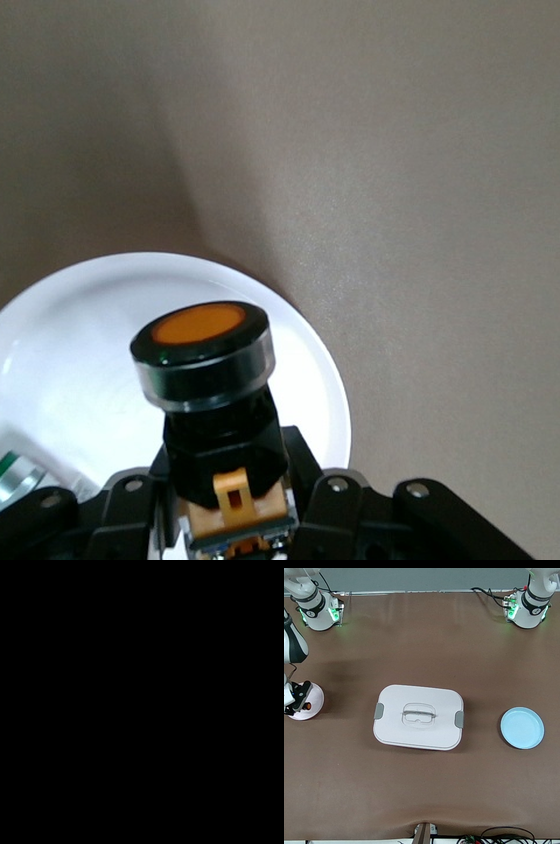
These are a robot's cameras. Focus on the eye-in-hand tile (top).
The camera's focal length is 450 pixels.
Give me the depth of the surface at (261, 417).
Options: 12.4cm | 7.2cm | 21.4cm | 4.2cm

12.4cm

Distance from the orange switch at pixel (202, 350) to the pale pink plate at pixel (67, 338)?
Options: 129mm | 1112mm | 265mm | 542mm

129mm

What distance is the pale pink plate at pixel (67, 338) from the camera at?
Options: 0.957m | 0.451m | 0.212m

0.212m

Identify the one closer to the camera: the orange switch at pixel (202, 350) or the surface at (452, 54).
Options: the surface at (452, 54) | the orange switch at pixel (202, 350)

the orange switch at pixel (202, 350)

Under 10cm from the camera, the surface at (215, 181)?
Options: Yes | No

No

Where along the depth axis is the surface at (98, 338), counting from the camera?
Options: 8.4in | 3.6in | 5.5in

8.4in

